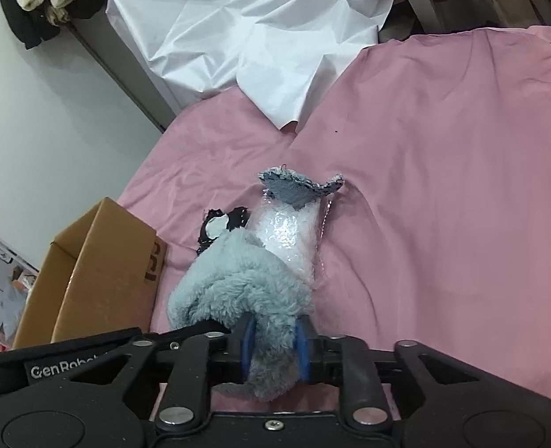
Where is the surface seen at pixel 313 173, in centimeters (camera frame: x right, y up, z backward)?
(3.6, 4.7, -30.3)

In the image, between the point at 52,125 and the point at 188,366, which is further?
the point at 52,125

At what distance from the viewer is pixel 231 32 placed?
607 mm

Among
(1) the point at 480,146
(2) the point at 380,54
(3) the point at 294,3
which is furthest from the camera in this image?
(3) the point at 294,3

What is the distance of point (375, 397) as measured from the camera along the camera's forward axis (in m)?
0.061

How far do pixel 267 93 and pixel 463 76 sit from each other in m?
0.258

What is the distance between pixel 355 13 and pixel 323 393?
1.783 feet

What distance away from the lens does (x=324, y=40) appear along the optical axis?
1.661ft

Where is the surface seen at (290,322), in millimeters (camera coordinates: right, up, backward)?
(7, -42, -135)

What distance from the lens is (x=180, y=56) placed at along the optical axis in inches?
23.30

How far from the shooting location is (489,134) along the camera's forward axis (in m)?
0.213

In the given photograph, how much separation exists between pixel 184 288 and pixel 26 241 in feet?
4.528

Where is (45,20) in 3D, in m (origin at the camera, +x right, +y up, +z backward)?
(-0.932, 0.854, -0.907)

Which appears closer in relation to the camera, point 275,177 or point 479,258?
point 479,258

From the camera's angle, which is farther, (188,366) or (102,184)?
(102,184)

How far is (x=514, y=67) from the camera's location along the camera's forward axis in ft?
0.776

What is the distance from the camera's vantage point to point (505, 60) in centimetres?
24.6

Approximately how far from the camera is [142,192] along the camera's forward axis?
1.633 ft

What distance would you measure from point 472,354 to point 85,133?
1588 millimetres

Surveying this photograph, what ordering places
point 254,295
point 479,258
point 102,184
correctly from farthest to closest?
1. point 102,184
2. point 479,258
3. point 254,295

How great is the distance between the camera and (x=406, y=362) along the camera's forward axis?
7.6 centimetres

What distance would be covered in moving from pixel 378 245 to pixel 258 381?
125 millimetres

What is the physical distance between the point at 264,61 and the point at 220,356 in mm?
532
